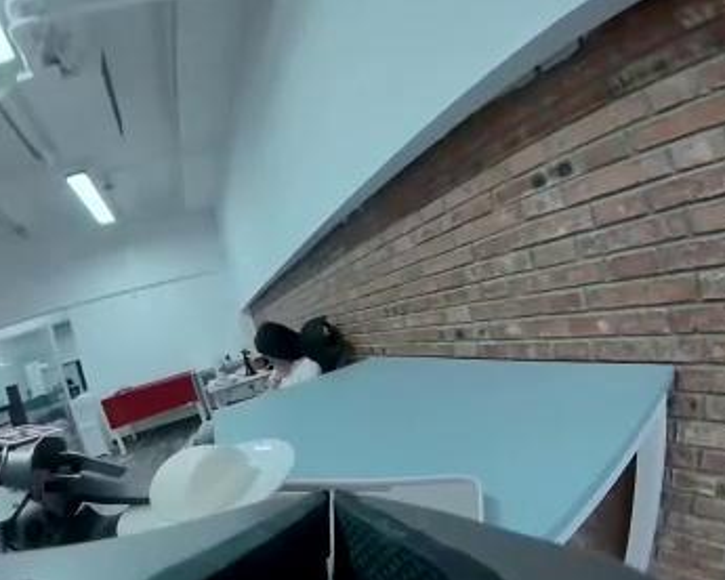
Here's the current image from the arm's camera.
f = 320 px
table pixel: (x=484, y=406)
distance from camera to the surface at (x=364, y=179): 1.13 m
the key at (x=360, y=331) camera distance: can't see any key
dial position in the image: dial not visible
